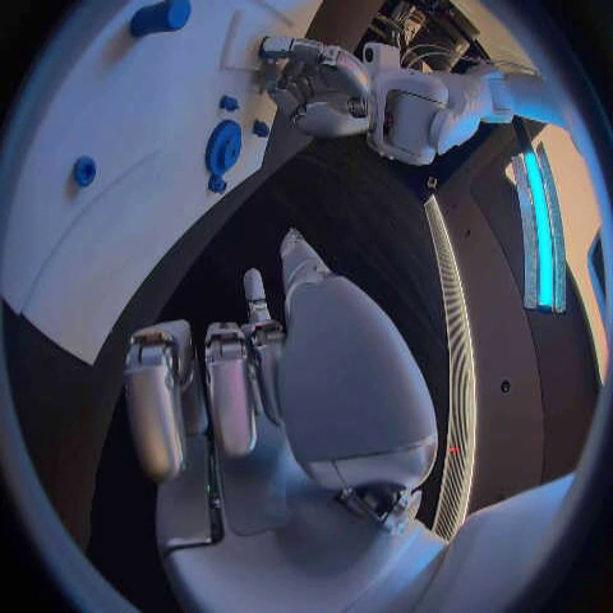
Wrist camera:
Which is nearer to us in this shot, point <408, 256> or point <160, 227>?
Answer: point <160, 227>
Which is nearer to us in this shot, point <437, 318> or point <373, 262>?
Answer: point <373, 262>
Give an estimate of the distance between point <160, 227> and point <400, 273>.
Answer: 134.5 centimeters
